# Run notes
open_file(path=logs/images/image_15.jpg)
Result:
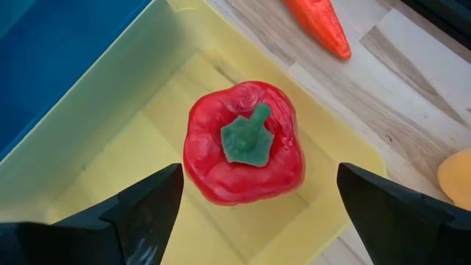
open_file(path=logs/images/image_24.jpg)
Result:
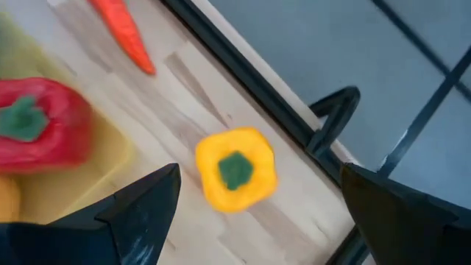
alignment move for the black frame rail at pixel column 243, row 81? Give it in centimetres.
left by 0.3cm / up by 1.5cm
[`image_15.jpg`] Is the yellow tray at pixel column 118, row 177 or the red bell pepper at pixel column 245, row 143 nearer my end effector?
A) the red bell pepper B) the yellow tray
A)
